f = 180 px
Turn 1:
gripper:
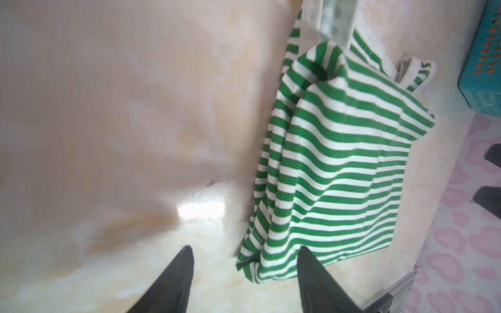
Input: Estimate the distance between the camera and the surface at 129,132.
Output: 0.083 metres
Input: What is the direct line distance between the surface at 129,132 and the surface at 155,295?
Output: 0.065 metres
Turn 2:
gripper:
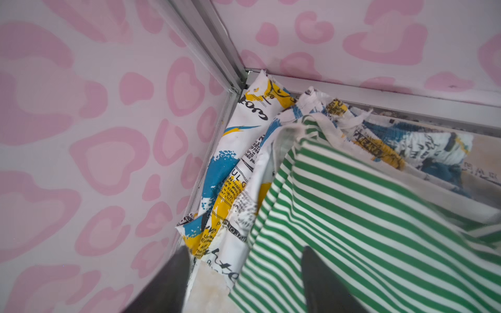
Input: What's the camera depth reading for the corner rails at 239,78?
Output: 0.287 metres
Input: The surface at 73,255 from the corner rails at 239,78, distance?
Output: 0.305 metres
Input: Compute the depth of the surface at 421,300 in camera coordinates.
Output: 0.110 metres
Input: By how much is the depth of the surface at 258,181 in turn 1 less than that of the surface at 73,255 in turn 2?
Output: 0.073 metres
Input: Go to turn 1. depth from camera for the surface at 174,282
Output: 0.071 metres
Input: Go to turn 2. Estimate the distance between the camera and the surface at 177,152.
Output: 0.273 metres
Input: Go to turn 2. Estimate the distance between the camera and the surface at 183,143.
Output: 0.276 metres
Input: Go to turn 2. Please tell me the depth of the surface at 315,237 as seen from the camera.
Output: 0.140 metres
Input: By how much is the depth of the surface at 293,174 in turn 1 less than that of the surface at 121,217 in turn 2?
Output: 0.139 metres
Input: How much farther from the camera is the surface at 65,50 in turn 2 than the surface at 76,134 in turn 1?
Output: 0.071 metres
